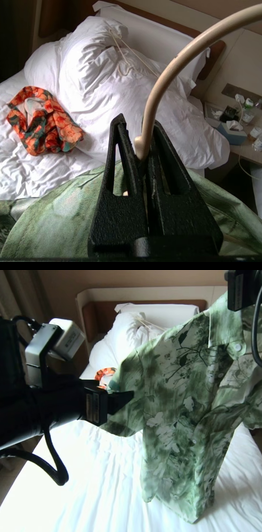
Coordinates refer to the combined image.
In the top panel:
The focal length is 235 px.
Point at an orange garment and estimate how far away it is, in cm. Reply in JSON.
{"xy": [43, 121], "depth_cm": 99.1}
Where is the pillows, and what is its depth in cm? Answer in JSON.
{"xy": [112, 75], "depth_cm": 104.4}
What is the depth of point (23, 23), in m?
1.873
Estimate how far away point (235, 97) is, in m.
1.747
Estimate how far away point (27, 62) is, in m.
1.338
